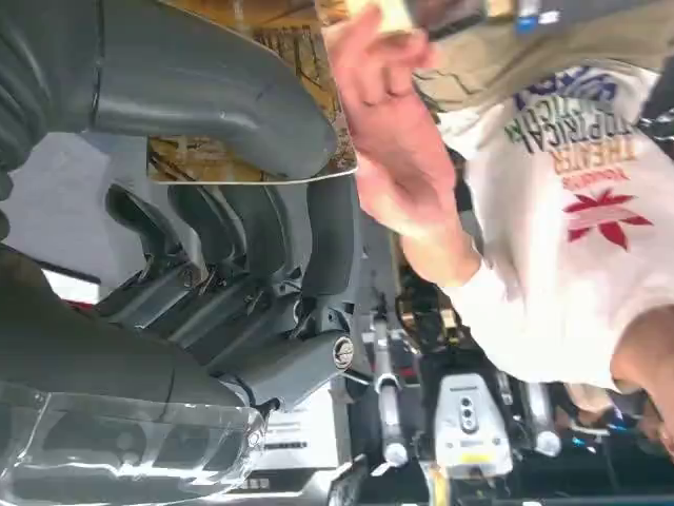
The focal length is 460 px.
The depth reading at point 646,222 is 69.7 cm.
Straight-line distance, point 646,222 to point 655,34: 32.4 cm.
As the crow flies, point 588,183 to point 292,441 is 590.6 cm.
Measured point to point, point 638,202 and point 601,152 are 10.0 cm apart.
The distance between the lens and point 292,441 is 595.1 cm.
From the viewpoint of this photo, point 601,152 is 75.0 cm away.
